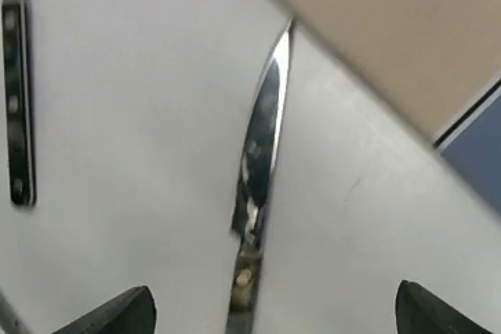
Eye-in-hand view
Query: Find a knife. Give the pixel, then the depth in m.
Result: 250,251, 0.277 m
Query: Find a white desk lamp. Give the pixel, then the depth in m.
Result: no white desk lamp in view
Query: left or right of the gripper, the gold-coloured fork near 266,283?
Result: no gold-coloured fork visible
